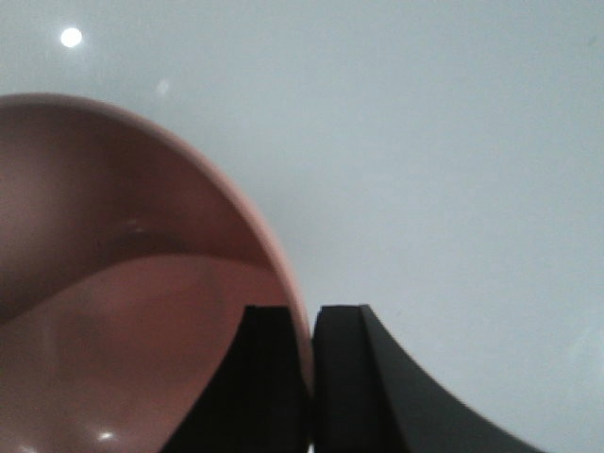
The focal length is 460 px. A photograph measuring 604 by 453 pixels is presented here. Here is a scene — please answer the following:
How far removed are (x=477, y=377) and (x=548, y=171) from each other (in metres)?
0.139

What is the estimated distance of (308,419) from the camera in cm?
7.9

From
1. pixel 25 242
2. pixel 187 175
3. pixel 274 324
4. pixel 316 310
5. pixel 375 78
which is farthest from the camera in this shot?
pixel 375 78

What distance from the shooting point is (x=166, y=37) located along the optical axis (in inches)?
11.33

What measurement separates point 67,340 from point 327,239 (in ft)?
0.512

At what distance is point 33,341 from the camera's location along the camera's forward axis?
16.0 centimetres

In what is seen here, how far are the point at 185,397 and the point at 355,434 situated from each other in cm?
10.4

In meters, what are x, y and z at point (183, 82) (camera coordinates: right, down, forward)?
(-0.070, -0.081, 0.285)

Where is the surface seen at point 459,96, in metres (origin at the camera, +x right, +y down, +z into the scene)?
(0.104, -0.077, 0.304)

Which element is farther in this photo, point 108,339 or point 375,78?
point 375,78

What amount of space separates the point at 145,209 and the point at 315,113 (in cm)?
15.7

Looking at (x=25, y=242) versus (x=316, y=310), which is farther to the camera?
(x=316, y=310)

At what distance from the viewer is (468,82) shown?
306 mm

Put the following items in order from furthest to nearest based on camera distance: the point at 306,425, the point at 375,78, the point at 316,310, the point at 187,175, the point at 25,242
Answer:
the point at 375,78
the point at 316,310
the point at 187,175
the point at 25,242
the point at 306,425

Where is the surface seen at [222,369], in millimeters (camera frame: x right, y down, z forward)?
(-14, 29, 87)

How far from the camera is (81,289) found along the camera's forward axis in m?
0.164

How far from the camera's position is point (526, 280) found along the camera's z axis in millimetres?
291

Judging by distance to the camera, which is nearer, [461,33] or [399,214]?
[399,214]

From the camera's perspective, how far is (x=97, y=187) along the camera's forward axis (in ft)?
0.496

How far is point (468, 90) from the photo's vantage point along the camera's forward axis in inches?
12.02

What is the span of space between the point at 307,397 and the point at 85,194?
105 mm

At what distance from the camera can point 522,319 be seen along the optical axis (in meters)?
0.288

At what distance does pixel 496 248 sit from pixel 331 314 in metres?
0.219
